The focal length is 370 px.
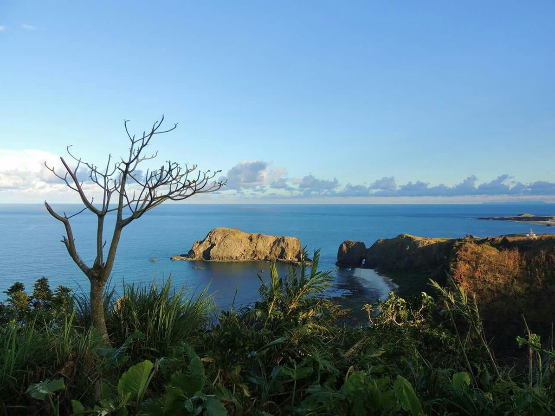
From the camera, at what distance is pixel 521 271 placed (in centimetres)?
2561

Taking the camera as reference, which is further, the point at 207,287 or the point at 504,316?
the point at 504,316

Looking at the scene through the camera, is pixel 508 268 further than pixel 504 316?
Yes

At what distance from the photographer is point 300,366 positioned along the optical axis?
239cm

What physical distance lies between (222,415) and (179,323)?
110 inches

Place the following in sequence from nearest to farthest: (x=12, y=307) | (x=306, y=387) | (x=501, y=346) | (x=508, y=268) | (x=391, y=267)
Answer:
1. (x=306, y=387)
2. (x=12, y=307)
3. (x=501, y=346)
4. (x=508, y=268)
5. (x=391, y=267)

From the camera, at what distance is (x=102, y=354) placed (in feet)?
9.06

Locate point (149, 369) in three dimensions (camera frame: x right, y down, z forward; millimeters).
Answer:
(-603, 765, 1759)

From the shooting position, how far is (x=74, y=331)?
3.27 meters

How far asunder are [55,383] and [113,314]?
8.46ft

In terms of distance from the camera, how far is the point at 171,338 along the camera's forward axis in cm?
397

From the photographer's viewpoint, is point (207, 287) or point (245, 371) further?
point (207, 287)

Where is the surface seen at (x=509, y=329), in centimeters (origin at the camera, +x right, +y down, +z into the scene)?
(1253, 661, 2017)

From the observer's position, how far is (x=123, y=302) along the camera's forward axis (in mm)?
4456

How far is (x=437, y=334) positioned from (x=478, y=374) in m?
1.77

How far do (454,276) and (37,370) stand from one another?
2654 centimetres

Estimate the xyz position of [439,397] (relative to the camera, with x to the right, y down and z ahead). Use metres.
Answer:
(0.92, 1.08, 2.13)

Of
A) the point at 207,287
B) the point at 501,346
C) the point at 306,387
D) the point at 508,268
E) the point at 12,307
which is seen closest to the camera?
the point at 306,387

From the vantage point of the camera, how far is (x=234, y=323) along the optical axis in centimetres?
308

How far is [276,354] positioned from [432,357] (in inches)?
67.5

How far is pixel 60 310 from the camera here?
469 cm

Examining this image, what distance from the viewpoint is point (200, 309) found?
466cm

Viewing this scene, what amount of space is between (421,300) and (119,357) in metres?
4.37
